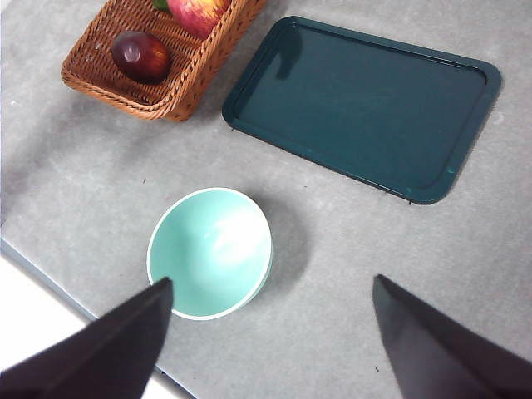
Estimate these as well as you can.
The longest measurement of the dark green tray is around 27 cm.
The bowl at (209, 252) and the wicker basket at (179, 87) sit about 18 cm from each other.
